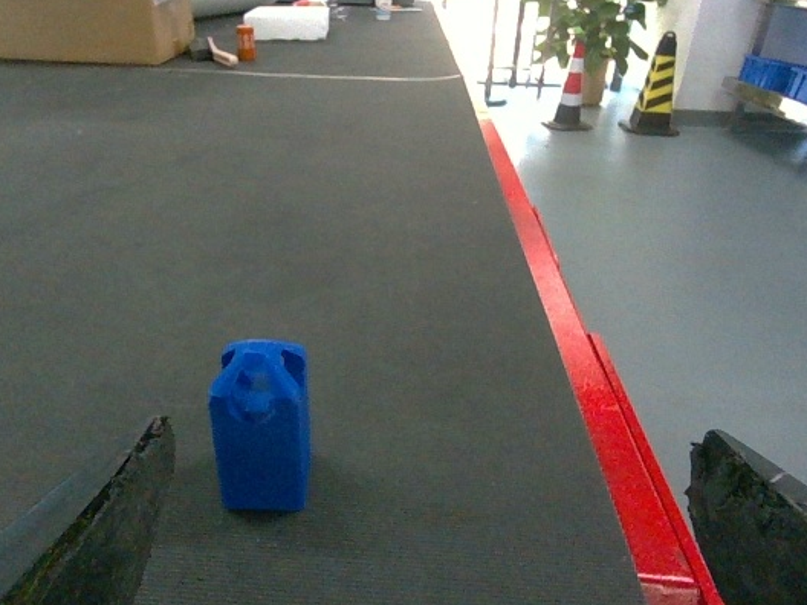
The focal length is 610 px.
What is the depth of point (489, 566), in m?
0.29
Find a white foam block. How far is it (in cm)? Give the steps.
Location: (274, 22)
Endpoints: (246, 23), (329, 23)
Apparent size = 329 − 246 = 83 px
True size ≈ 24.9 cm
Distance from the camera = focal length × true size / apparent size = 610 × 24.9 / 83 = 183.0 cm
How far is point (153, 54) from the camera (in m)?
1.43
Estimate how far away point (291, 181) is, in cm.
78.8
